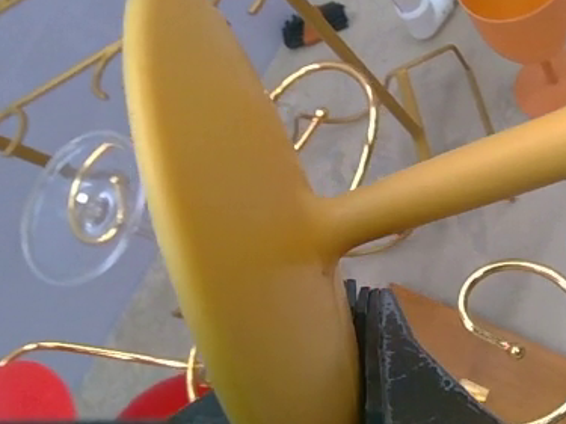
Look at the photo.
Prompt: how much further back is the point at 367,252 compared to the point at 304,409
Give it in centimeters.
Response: about 53.1 cm

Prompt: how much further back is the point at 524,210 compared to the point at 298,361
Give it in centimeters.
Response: about 46.6 cm

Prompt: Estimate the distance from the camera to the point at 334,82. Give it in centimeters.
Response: about 69.6 cm

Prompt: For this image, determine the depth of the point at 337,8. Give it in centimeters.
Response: about 72.1 cm

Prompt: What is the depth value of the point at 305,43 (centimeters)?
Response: about 72.5 cm

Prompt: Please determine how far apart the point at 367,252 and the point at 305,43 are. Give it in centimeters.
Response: about 26.4 cm

